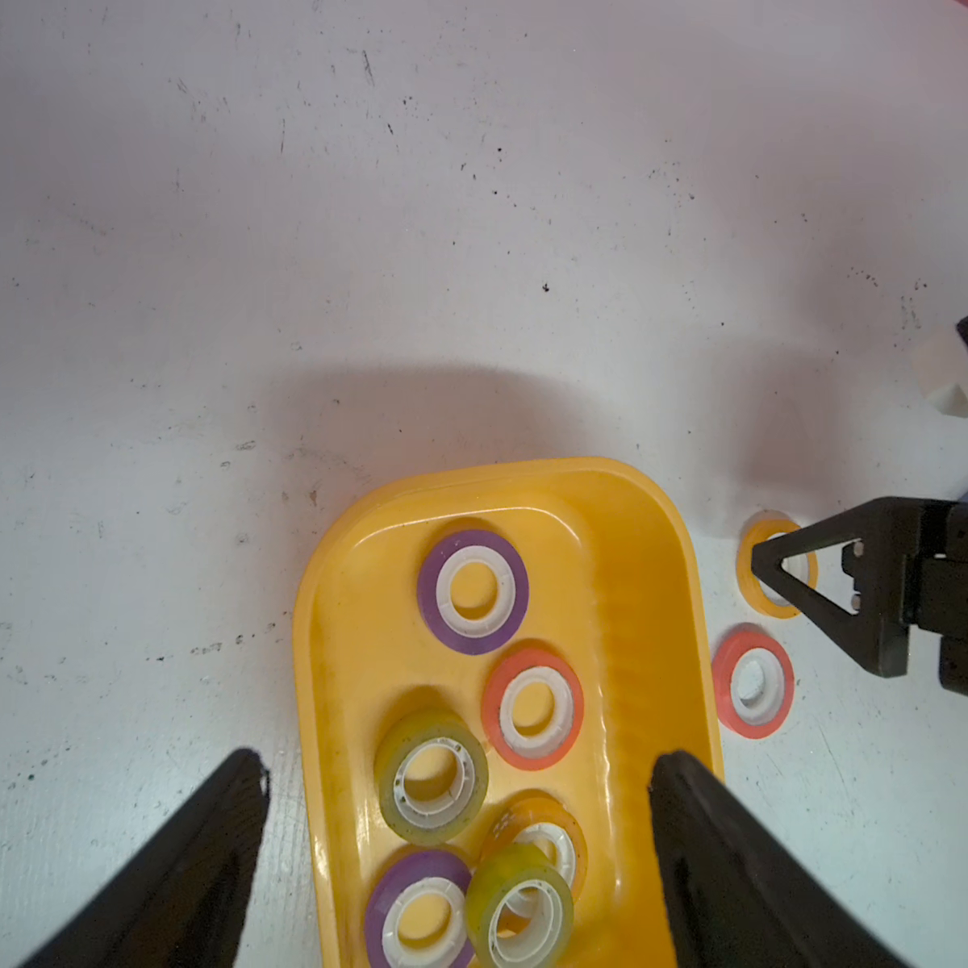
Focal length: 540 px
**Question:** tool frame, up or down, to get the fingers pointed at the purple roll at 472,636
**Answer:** Down.

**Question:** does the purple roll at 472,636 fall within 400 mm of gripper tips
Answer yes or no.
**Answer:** Yes.

